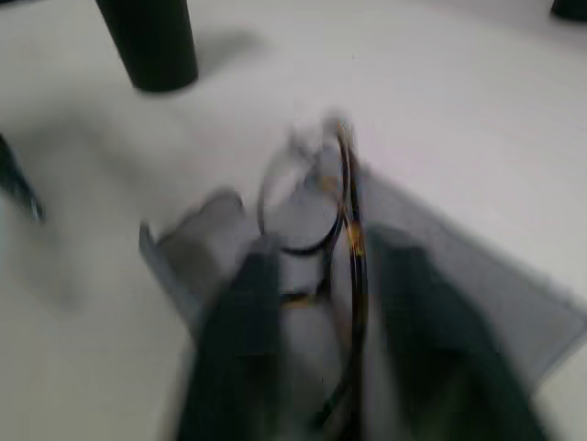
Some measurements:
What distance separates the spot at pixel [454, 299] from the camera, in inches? About 2.8 in from the camera.
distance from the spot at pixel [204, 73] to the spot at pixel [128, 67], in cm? I get 6.9 cm.
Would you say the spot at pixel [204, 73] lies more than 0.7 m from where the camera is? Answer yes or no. no
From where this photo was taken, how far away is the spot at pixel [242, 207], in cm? Its depth is about 21.9 cm.
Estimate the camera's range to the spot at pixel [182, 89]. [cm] That's 32.6 cm.
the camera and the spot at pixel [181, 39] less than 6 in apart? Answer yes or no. no
